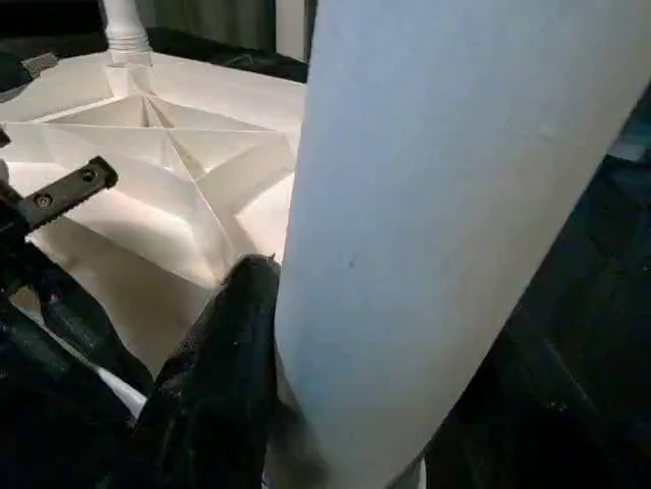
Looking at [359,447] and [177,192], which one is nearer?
[359,447]

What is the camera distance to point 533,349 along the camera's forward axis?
69 millimetres

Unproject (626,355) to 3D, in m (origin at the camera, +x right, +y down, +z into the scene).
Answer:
(0.205, 0.072, 0.271)

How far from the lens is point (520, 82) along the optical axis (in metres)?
0.04

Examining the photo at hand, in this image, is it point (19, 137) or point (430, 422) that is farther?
point (19, 137)

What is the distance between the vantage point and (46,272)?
0.18 metres

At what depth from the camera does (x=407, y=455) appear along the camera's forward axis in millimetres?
79

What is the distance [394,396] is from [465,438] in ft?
0.06

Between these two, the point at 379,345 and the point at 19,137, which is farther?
the point at 19,137

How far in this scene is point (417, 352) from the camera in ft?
0.21

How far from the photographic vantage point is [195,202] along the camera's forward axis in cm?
34.5

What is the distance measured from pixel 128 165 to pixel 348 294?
37.1 centimetres

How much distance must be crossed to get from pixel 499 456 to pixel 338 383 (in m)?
0.03

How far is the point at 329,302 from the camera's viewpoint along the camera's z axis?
0.206ft

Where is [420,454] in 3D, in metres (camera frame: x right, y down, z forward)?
(0.020, 0.042, 0.082)

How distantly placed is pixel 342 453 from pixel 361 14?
73 millimetres

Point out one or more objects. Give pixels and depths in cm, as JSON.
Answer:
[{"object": "leg", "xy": [436, 203], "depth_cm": 5.2}]

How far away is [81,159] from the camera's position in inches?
15.74
